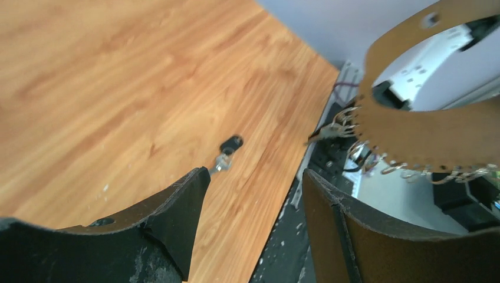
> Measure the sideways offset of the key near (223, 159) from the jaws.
left 0.047 metres
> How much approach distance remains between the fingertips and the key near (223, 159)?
0.145 metres
